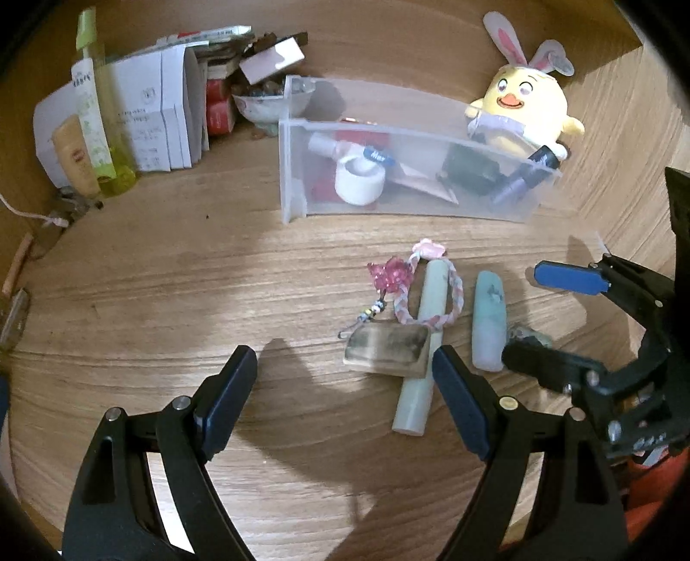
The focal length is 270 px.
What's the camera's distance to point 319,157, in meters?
Roughly 0.151 metres
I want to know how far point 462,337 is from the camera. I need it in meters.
Roughly 0.147 metres
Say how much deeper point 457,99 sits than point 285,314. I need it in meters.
Roughly 0.218 metres
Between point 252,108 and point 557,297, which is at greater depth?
Point 252,108
